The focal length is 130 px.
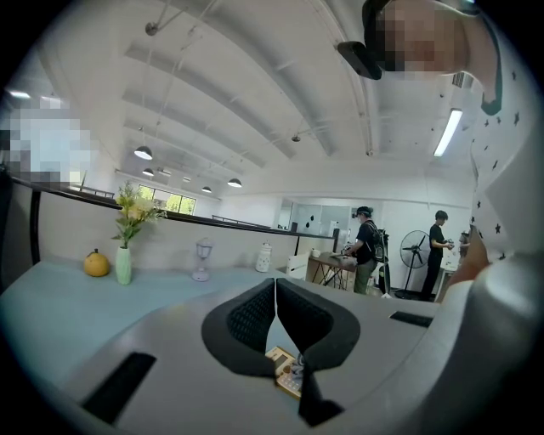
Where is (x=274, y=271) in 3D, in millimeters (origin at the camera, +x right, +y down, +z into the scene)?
(9, 378, 820)

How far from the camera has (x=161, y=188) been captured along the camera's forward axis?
4326mm

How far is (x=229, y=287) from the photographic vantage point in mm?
496

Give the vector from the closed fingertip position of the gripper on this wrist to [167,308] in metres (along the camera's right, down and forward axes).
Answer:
(-0.315, 0.221, 0.152)

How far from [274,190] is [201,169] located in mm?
3470

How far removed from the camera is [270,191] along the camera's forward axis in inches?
191.62

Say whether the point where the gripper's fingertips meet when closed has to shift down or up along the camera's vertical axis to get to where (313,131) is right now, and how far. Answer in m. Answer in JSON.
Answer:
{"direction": "up", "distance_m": 2.020}

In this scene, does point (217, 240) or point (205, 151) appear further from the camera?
point (205, 151)

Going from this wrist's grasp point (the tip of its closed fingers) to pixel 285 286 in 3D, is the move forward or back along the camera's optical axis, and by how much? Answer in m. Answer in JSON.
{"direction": "back", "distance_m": 0.019}

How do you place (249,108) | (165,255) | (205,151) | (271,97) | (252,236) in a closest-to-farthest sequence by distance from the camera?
(165,255) → (252,236) → (271,97) → (249,108) → (205,151)

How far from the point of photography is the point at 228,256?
71.9cm

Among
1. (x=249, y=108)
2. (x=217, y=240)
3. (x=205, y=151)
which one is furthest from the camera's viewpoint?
(x=205, y=151)

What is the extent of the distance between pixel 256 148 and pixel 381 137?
12.136ft

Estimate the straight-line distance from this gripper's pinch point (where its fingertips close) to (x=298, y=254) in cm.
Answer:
134.6

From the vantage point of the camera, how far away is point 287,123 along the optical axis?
113.47 inches

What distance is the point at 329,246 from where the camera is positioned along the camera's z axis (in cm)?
234.1

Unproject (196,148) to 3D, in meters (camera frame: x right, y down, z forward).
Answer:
(-2.887, -2.552, 4.148)

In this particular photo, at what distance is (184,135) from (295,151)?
3845 mm

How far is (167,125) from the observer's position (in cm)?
279.7

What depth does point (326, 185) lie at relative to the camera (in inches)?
146.53

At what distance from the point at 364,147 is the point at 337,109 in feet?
4.112

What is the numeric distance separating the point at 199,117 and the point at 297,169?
353.5cm

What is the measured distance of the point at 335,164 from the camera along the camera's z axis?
3623 millimetres

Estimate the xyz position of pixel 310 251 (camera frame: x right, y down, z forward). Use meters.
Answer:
(0.496, 0.482, 1.612)

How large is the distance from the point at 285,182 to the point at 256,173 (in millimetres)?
1588

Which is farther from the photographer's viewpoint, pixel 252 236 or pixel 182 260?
pixel 252 236

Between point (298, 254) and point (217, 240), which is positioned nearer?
point (217, 240)
